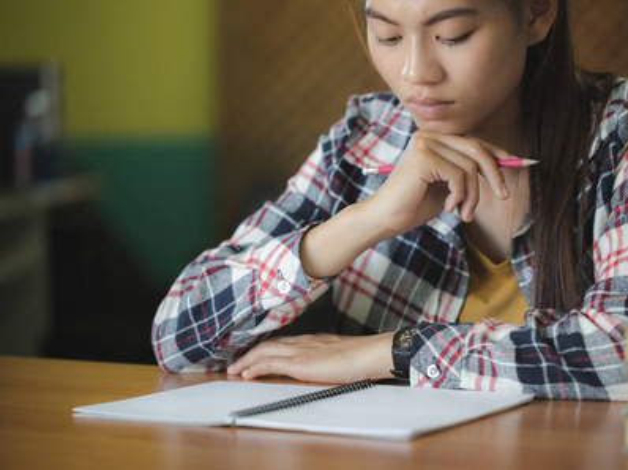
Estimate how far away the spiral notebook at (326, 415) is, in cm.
106.3
